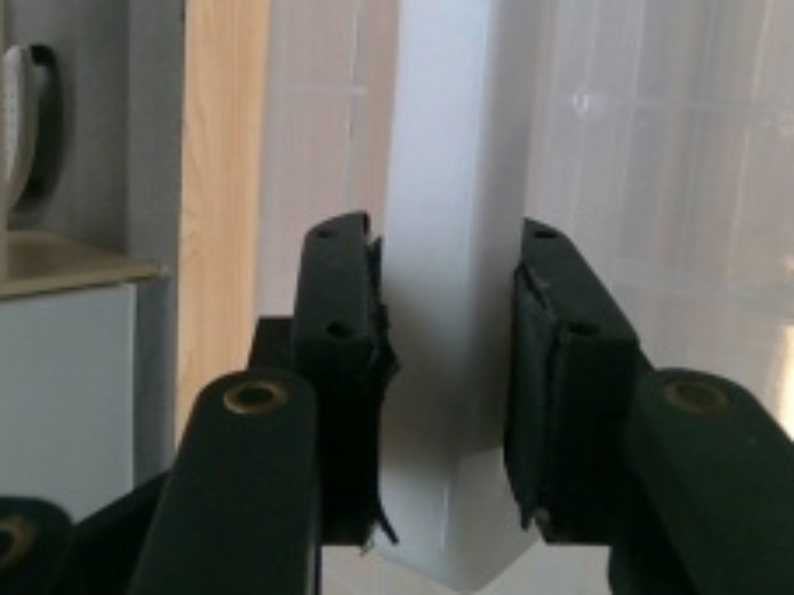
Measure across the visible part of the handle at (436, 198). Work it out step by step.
Physical size ≈ 1.7 cm
Opposite edges: (388, 196), (524, 203)
Apparent size = √((524 − 388)² + (203 − 196)²) = 136 px
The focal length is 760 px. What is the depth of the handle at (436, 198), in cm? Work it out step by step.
Depth = focal length × physical size / apparent size = 760 × 1.7 / 136 = 9.5 cm
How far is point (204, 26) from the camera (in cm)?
48.6
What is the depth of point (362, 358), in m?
0.082
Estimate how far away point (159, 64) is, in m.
1.556
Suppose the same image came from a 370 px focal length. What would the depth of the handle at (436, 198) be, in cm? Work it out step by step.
Depth = focal length × physical size / apparent size = 370 × 1.7 / 136 = 4.6 cm
